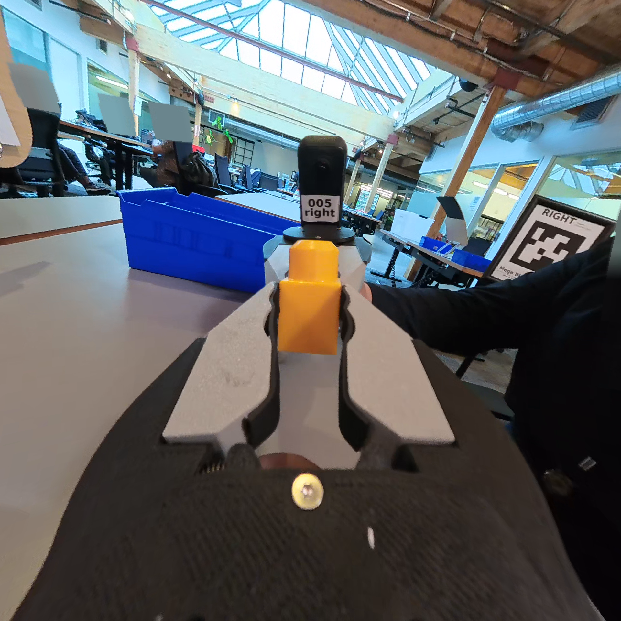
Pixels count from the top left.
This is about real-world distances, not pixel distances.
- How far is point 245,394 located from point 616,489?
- about 40.2 cm
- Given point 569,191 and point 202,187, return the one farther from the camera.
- point 569,191
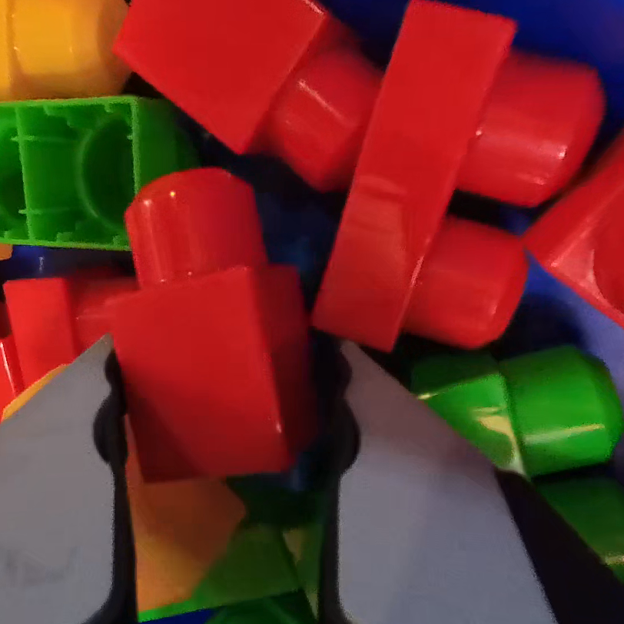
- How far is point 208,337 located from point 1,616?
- about 5.9 cm
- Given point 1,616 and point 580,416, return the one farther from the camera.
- point 580,416
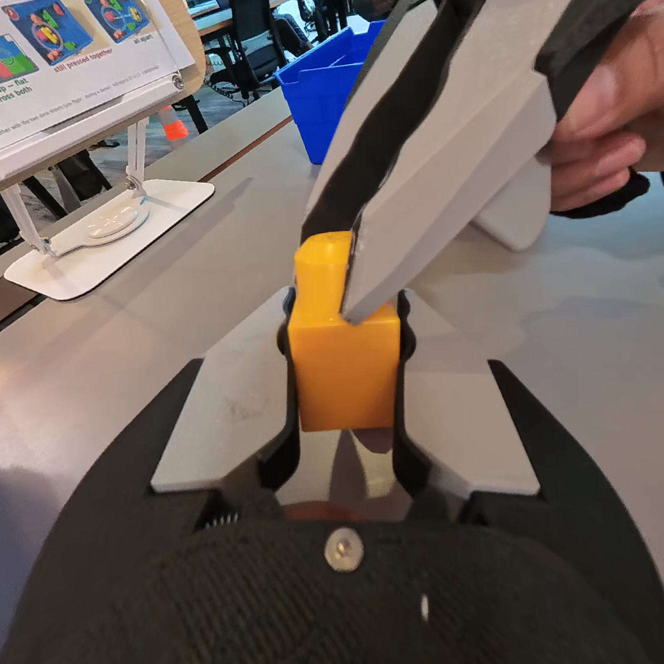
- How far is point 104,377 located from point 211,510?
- about 24.6 cm
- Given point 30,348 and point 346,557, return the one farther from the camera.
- point 30,348
